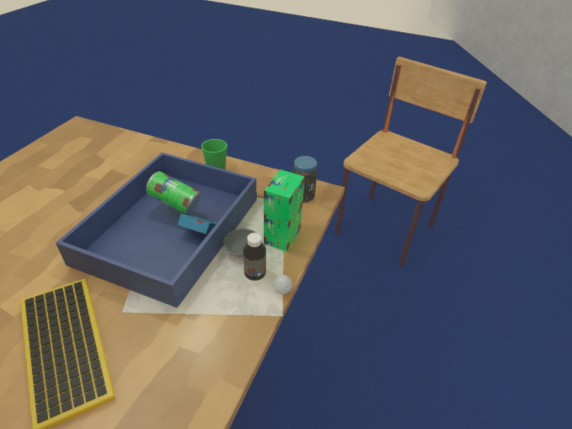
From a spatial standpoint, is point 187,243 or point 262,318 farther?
point 187,243

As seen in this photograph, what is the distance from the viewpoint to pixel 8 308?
2.929 feet

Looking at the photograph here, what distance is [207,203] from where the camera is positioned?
1161 mm

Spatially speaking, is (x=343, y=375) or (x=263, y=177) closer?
(x=263, y=177)

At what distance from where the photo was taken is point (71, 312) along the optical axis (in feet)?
2.865

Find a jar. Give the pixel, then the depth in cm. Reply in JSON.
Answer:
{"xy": [310, 174], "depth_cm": 111.6}

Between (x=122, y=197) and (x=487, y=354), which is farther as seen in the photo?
(x=487, y=354)

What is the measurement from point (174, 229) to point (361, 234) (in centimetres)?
139.9

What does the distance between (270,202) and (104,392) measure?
0.490m

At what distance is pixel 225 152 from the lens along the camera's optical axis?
1198 millimetres

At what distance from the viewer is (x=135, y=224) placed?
1089 millimetres

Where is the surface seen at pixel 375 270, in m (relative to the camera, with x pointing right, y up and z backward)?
(0.446, -0.281, -2.098)

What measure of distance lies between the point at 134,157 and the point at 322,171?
1.571 meters

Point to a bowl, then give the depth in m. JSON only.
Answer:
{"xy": [237, 241], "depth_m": 1.053}

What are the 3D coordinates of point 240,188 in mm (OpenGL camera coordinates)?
(-126, 73, -1169)

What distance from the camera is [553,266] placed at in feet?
7.085

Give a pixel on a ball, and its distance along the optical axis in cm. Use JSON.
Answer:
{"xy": [282, 284], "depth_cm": 91.3}

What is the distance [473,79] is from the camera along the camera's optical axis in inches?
71.59

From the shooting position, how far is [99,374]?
2.533ft

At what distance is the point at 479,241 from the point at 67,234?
204.2cm

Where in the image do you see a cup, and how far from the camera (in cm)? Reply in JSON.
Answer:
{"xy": [215, 157], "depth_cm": 118.5}
